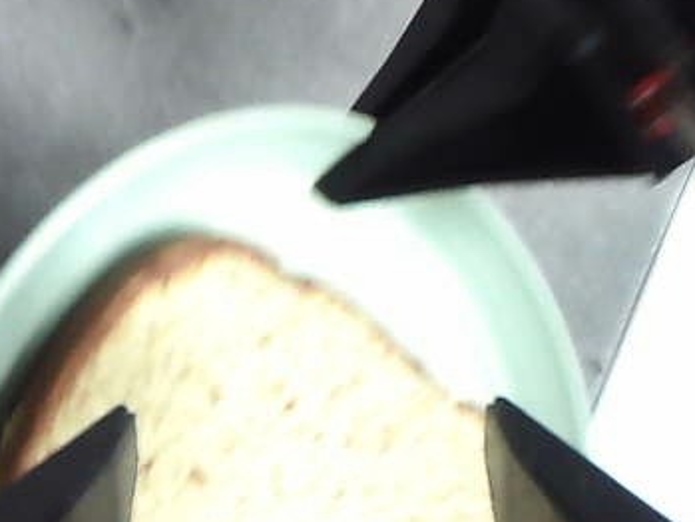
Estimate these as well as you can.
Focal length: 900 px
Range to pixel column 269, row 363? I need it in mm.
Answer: Looks like 204 millimeters.
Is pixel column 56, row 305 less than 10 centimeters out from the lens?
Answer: no
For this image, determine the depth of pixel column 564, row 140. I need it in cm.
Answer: Roughly 20.8 centimeters from the viewpoint.
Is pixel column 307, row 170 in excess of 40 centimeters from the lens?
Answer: no
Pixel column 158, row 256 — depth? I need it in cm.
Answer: It's 20.3 centimeters away.
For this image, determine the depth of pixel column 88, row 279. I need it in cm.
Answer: Pixel column 88, row 279 sits about 19.8 centimeters away.
